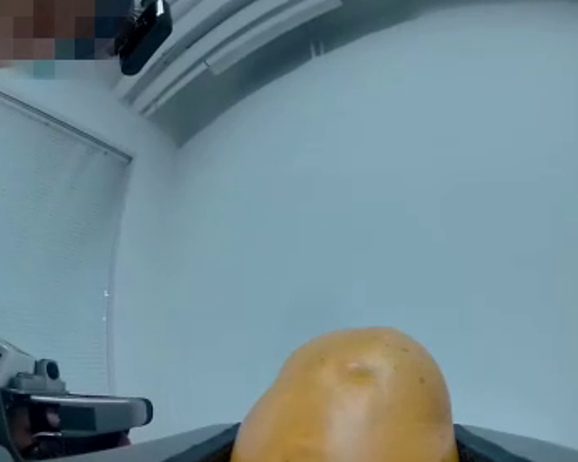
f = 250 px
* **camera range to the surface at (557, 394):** 305mm
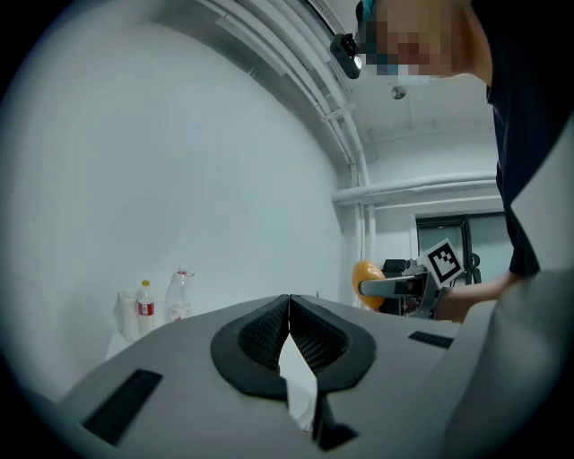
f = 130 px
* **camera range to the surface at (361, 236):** 1824mm
